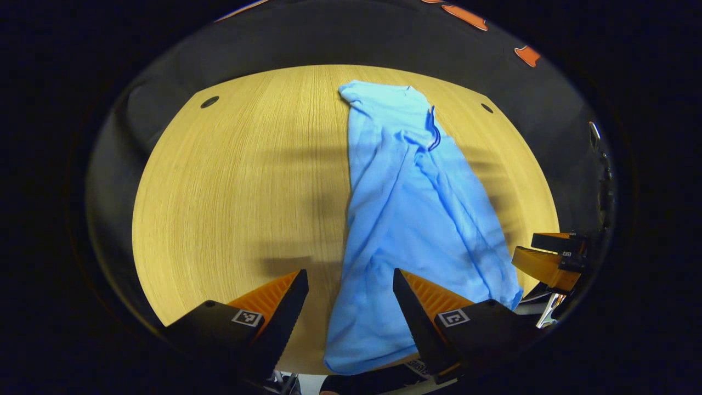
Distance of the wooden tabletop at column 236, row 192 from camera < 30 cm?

Yes.

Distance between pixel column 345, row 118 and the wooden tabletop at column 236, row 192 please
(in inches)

8.8 in

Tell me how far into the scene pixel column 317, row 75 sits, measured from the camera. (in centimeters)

Its depth is about 35.5 cm.

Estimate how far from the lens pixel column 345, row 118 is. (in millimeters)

277 mm.

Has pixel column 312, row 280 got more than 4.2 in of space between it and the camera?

Yes.

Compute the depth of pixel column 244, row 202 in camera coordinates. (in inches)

Its depth is about 8.0 in.

